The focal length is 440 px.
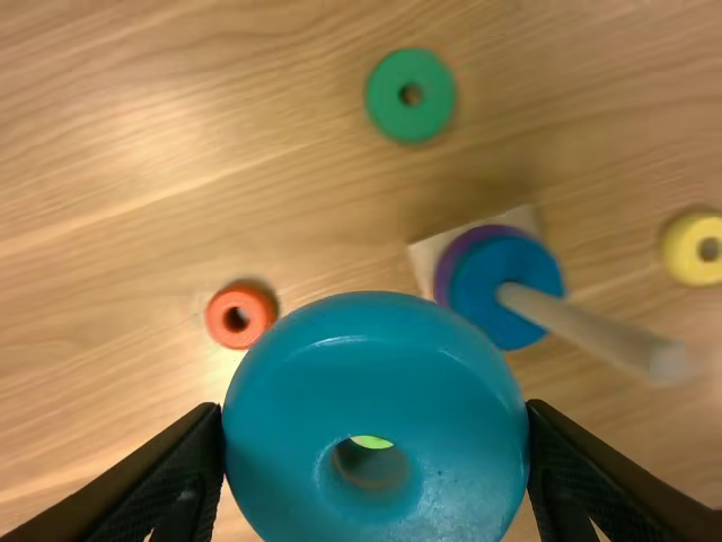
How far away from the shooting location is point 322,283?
0.999 ft

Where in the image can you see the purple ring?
[451, 261]

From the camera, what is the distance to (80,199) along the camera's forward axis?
0.29 metres

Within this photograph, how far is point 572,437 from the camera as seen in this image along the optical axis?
67 mm

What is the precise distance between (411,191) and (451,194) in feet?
0.09

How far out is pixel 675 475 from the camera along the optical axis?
1.062ft

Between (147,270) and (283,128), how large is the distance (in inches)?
5.29

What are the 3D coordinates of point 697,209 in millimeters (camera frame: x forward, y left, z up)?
(307, -235, 42)

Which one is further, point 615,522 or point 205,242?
point 205,242

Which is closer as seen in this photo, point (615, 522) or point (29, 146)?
point (615, 522)

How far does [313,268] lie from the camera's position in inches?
11.95

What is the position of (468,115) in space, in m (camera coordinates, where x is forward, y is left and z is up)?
(0.297, -0.070, 0.103)

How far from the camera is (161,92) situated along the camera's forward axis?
29.0 cm

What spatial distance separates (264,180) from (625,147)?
0.25 meters

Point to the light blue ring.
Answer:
(378, 322)

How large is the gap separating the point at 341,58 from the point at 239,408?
26.8 cm

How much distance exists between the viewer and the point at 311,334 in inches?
3.15

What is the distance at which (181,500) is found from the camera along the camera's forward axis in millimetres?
66
